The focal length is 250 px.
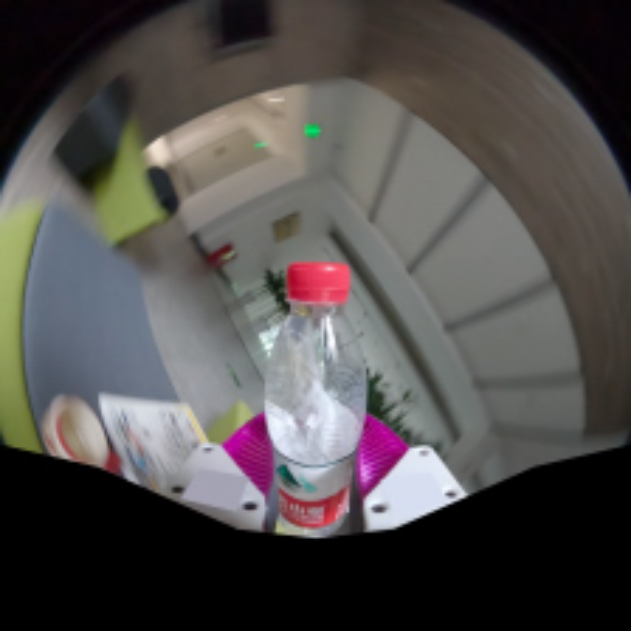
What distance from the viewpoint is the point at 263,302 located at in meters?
6.715

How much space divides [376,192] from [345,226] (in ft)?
5.087

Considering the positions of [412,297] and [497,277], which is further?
[412,297]

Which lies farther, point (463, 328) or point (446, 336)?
point (446, 336)

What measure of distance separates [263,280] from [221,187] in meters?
3.152

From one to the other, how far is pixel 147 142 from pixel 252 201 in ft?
7.821

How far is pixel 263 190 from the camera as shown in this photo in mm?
4132

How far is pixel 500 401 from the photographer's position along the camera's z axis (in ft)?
10.160

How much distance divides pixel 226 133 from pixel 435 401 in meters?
8.328

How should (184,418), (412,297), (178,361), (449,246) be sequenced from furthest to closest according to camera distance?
(412,297), (449,246), (178,361), (184,418)

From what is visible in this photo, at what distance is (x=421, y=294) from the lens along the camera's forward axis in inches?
160.31

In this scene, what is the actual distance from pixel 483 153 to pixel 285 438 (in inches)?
104.85

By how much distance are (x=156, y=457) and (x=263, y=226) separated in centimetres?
510.7

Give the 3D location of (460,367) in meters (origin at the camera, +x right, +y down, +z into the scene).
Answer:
(2.603, 0.951, 3.818)

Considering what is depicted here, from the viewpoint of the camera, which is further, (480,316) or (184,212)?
(184,212)

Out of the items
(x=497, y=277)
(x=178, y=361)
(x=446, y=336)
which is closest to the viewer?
(x=178, y=361)

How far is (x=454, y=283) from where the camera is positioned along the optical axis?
3.137 m

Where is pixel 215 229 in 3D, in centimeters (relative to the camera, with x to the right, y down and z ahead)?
(-190.7, -161.8, 421.8)

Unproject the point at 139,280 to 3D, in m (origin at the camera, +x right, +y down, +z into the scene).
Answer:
(-0.557, -0.109, 0.625)

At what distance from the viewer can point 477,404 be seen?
12.066 ft

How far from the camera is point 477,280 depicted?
269.1cm

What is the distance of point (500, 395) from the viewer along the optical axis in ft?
10.029

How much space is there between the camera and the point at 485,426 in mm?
3599
